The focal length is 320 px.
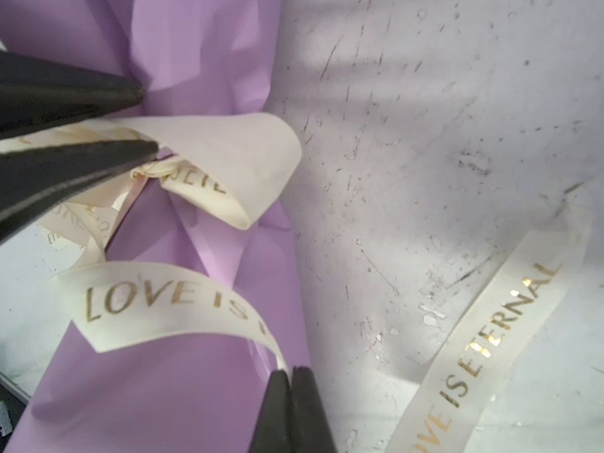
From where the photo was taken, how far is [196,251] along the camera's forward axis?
5.25 inches

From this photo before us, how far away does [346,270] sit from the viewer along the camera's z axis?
0.573 ft

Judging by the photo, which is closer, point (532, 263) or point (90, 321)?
point (90, 321)

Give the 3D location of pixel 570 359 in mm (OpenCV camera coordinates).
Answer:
(109, 50, 141)

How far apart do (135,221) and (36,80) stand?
0.06m

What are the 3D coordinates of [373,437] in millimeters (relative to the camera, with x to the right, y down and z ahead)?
(38, 105, 183)

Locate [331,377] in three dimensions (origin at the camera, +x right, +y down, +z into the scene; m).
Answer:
(0.016, 0.079, 0.188)

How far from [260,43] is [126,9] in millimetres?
49

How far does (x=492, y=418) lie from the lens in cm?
15.7

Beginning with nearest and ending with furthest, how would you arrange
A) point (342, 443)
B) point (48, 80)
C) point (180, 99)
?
1. point (48, 80)
2. point (180, 99)
3. point (342, 443)

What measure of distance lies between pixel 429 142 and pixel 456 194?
0.03m

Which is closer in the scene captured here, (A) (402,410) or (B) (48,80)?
(B) (48,80)

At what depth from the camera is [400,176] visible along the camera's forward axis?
155 millimetres

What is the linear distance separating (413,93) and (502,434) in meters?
0.15

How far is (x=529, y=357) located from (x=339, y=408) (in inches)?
3.85

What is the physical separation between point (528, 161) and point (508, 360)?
3.22 inches

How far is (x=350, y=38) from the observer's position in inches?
6.06

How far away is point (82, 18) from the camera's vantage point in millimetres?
89

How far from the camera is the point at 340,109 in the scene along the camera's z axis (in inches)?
6.37

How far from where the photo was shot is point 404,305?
0.17 m

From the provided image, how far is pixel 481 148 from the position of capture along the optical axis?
0.460 ft

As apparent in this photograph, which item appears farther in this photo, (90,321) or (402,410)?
(402,410)

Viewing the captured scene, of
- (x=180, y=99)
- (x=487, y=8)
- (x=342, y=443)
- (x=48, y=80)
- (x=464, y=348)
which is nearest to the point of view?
(x=48, y=80)
